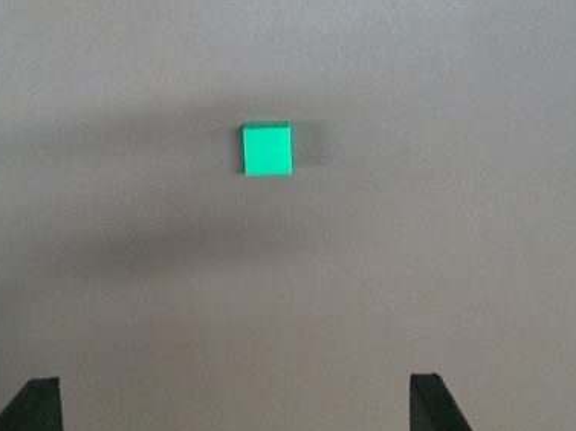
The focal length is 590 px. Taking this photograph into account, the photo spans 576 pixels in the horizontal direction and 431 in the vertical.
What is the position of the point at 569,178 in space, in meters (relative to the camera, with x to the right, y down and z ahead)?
(0.224, -0.030, 0.473)

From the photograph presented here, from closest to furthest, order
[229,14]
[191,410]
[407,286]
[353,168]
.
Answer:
[229,14], [353,168], [407,286], [191,410]

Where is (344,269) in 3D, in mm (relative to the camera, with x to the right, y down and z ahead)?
(47, 44, 499)

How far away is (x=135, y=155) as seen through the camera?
469mm

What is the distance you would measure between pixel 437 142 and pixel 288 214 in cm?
13.2

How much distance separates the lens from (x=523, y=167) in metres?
0.470

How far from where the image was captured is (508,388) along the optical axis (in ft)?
1.748

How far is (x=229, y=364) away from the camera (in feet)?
1.732

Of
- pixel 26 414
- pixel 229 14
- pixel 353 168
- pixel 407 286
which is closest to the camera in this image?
pixel 26 414

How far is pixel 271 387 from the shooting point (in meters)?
0.535

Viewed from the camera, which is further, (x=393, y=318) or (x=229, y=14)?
(x=393, y=318)

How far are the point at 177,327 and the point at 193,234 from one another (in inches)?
3.42

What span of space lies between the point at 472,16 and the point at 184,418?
420mm

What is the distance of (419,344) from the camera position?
52.0cm

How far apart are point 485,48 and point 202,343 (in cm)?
33.6

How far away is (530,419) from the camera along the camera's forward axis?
1.780 ft

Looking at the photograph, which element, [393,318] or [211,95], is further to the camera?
[393,318]

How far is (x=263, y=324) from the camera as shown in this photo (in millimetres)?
515

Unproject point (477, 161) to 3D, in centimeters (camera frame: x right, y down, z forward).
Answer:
(15.0, -4.3, 46.9)

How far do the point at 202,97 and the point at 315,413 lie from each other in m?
0.297

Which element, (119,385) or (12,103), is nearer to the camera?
(12,103)

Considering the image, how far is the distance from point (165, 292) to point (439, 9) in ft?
1.039

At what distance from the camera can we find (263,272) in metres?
0.500
